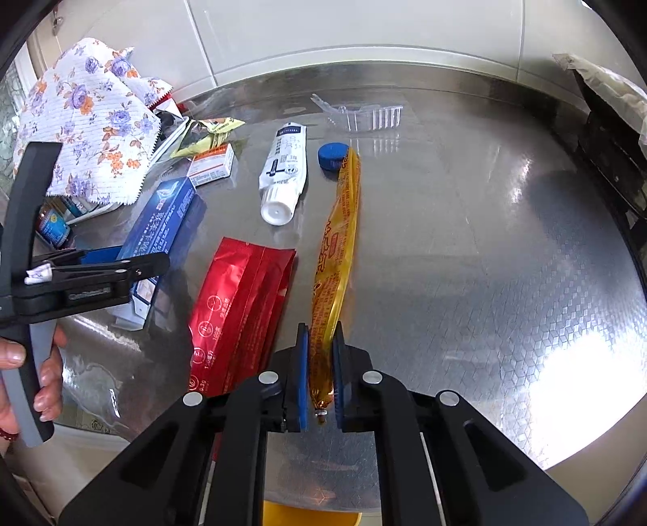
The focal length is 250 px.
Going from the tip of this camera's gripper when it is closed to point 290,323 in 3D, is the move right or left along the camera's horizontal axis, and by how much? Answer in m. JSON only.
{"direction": "left", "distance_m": 0.021}

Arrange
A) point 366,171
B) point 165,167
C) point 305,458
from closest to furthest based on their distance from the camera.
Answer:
point 305,458
point 366,171
point 165,167

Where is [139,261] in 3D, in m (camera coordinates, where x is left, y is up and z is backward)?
(0.133, 0.004, -0.145)

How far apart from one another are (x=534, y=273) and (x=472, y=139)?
0.184 meters

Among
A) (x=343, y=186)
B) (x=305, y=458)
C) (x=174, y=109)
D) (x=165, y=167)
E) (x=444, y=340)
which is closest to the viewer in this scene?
(x=305, y=458)

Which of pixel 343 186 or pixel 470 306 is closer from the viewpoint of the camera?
pixel 470 306

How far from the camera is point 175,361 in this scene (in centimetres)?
14.1

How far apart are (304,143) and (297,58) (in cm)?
24.0

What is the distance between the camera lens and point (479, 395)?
0.342 ft

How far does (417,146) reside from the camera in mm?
225

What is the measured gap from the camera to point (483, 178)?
0.625 ft

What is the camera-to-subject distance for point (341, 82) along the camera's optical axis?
0.344 m

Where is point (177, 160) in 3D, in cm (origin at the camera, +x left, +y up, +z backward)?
(21.7, 15.9, -30.0)

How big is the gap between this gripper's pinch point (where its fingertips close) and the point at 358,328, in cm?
2.1

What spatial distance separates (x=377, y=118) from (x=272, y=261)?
19.9cm

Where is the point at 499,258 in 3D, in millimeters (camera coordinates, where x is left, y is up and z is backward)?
(-126, 6, -146)

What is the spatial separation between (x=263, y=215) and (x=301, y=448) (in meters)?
0.155

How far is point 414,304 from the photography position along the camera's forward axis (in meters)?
0.140

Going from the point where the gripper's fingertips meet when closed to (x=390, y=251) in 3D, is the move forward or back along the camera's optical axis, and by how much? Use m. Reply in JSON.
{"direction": "forward", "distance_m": 0.033}

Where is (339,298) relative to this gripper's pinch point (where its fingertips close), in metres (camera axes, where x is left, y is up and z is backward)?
(-0.007, 0.022, 0.016)

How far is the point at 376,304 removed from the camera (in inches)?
5.68

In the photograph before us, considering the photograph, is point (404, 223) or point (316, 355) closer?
point (316, 355)

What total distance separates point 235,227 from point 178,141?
0.305m

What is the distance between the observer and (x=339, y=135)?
0.829 ft

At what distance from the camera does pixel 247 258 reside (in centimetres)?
16.0

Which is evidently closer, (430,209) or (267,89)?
(430,209)
